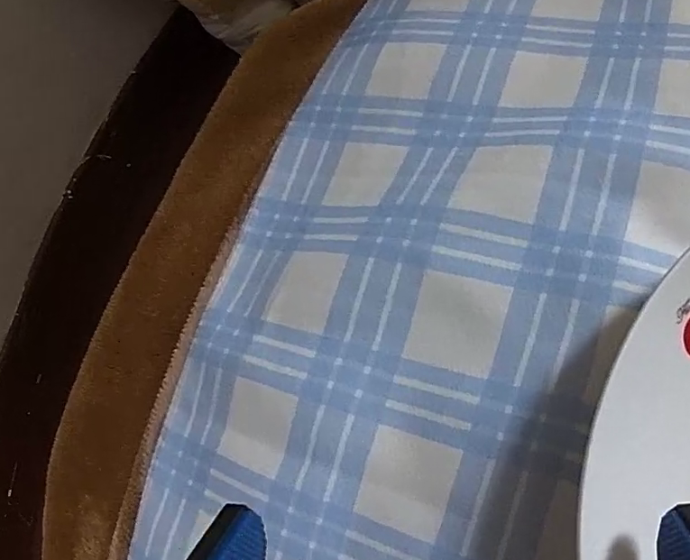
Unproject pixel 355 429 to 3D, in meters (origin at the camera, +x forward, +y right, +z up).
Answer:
(0.168, 0.003, -0.046)

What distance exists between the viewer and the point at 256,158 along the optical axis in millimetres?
278

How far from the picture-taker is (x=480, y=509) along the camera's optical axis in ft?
0.46

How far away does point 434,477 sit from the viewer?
0.15 m

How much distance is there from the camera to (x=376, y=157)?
208mm

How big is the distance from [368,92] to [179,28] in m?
0.85

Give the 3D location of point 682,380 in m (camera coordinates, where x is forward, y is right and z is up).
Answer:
(0.119, 0.084, -0.024)

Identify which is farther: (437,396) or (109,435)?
(109,435)

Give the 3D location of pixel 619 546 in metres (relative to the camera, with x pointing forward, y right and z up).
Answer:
(0.101, 0.058, -0.058)

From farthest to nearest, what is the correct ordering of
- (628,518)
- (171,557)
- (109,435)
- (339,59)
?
(109,435)
(339,59)
(171,557)
(628,518)

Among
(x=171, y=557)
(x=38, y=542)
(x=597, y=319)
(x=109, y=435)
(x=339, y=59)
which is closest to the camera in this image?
(x=597, y=319)

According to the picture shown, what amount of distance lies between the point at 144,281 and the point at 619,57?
0.854 feet

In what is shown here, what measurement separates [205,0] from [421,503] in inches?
32.21

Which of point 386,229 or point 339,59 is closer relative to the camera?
point 386,229

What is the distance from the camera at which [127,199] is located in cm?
92.5

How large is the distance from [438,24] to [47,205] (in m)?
0.81

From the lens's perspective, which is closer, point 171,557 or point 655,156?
point 655,156

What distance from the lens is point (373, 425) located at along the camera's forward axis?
16.6cm

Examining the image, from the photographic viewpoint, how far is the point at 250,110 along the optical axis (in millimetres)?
290

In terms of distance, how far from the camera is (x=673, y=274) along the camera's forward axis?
115mm

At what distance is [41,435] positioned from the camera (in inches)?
33.76

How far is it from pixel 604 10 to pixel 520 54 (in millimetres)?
42

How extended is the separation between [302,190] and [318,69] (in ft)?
0.27
